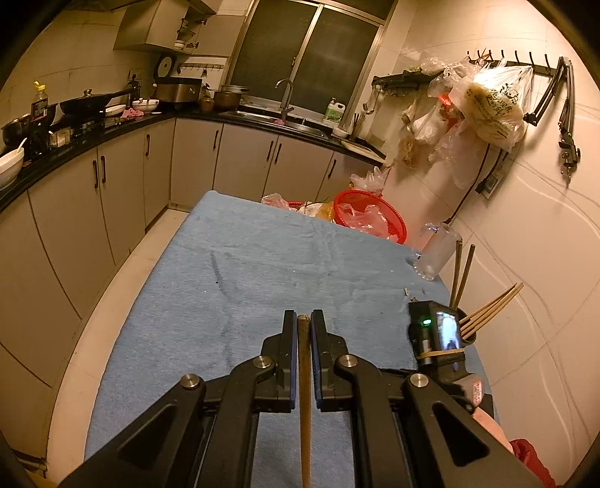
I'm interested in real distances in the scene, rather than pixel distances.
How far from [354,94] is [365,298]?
73.56 inches

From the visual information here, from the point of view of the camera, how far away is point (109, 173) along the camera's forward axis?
0.71 m

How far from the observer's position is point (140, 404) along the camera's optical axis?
6.61 inches

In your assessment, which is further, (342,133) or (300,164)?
(342,133)

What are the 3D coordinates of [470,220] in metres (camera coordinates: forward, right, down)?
(0.617, 0.582, -0.124)

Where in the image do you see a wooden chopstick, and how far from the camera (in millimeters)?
[305,393], 112 millimeters

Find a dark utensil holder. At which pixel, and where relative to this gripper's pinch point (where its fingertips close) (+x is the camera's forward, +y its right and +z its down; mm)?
[467, 330], offset (174, 290, 92)

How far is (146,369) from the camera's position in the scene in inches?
7.98

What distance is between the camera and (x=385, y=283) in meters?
0.48

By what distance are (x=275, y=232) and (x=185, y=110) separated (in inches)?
50.92

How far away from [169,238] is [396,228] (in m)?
1.36

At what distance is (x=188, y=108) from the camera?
115.6 centimetres

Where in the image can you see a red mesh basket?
[371, 216]

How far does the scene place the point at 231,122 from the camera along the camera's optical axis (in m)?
1.20

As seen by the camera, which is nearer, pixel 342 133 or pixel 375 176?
pixel 375 176

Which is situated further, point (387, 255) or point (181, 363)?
point (387, 255)

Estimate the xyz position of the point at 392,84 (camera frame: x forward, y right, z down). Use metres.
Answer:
(1.158, 0.642, -1.190)

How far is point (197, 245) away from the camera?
38.6cm

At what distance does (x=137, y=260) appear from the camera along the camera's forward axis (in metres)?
1.13

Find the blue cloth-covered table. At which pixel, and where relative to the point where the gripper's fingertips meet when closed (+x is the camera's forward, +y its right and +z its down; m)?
(262, 270), offset (0.266, -0.064, -0.011)

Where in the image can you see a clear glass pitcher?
[437,249]

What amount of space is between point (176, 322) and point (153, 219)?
1.48 m
